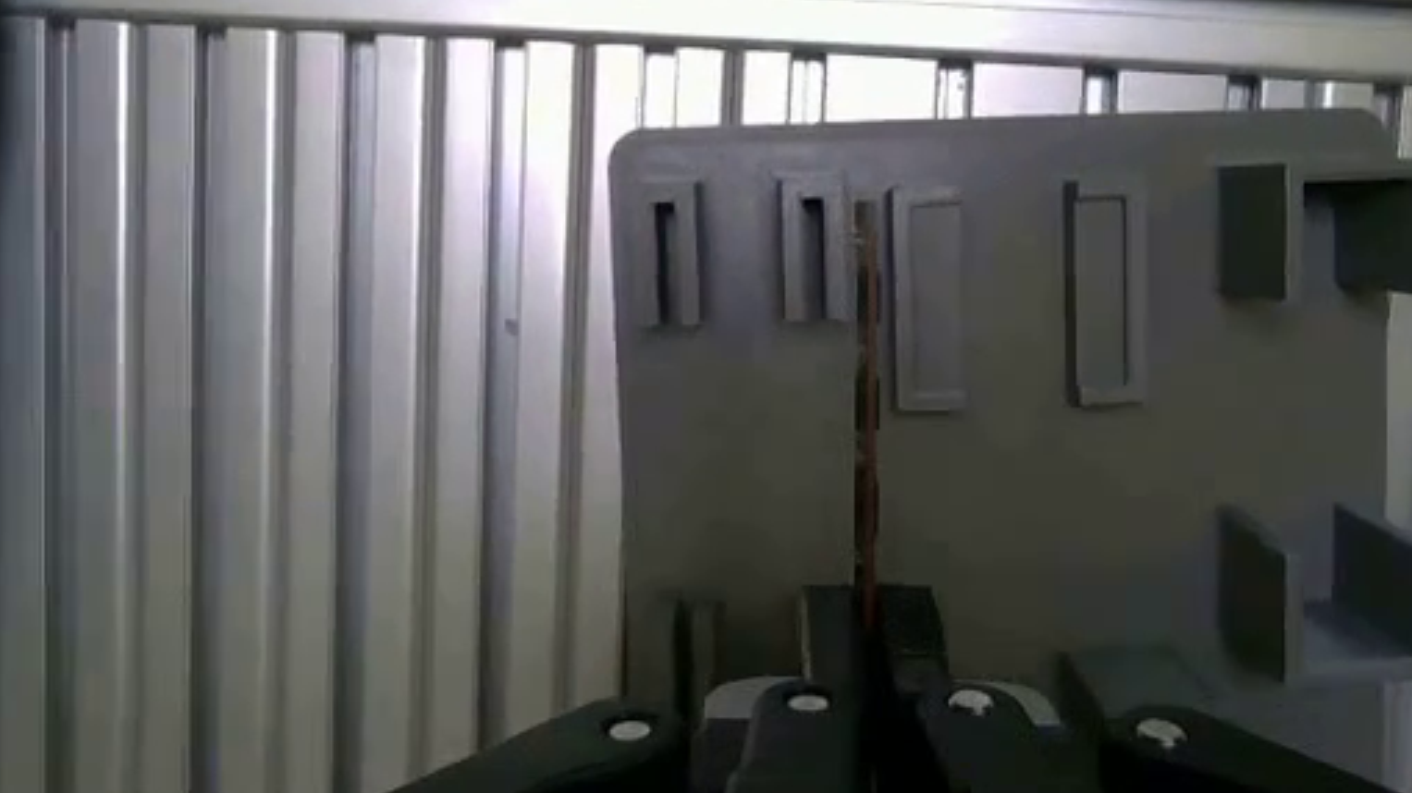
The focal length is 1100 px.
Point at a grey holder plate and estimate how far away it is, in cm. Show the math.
Location: (1138, 303)
Endpoints: (622, 440), (1382, 440)
Size in pixels = 1382 − 622 = 760 px
Real size ≈ 20.5 cm
Depth = focal length × real size / size in pixels = 1100 × 20.5 / 760 = 29.7 cm
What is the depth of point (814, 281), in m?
0.285
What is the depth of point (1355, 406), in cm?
29.5
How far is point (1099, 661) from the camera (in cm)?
29.4
